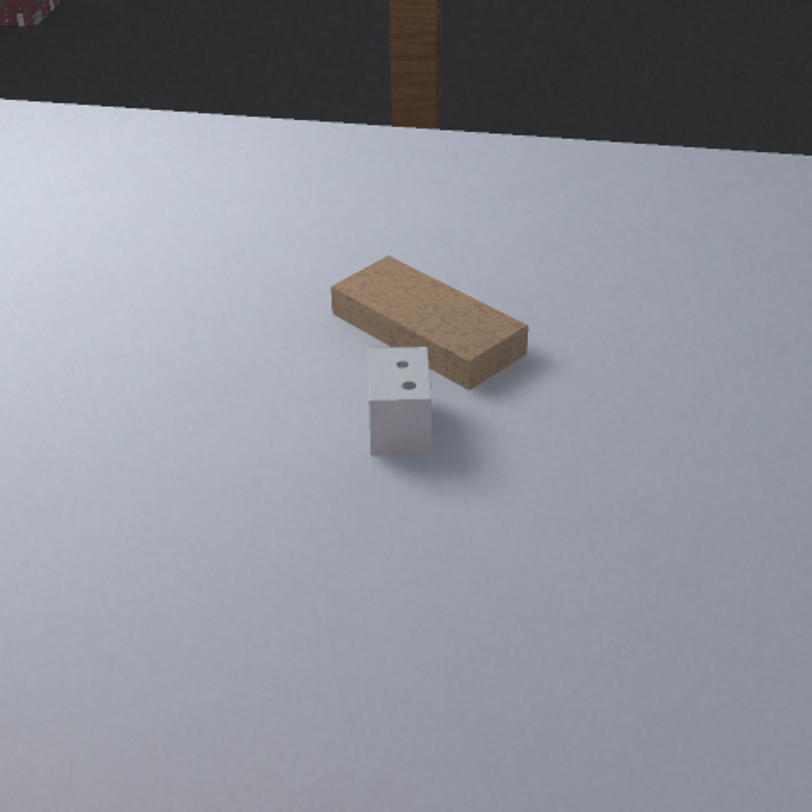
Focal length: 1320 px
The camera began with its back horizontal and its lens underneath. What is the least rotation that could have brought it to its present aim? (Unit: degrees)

52

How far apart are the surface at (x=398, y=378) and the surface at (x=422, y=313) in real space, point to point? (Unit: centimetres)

12.0

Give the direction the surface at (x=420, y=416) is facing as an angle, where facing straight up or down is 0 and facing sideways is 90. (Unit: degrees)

90

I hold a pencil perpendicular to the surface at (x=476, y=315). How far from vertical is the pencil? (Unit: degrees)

0

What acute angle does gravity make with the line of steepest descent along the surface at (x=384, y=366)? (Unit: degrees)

90

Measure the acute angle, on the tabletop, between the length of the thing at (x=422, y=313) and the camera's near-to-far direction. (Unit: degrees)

45

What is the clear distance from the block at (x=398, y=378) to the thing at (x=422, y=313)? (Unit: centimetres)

3.1

